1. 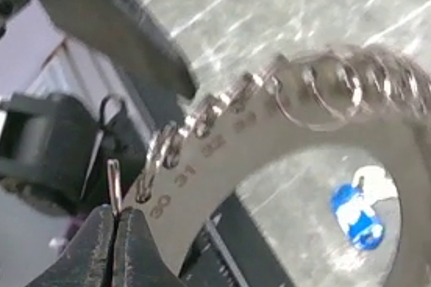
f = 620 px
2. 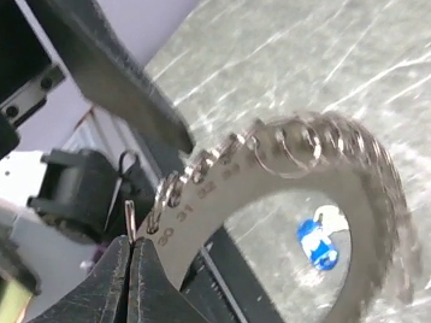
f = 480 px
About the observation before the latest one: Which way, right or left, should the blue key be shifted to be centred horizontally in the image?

left

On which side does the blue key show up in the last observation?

right

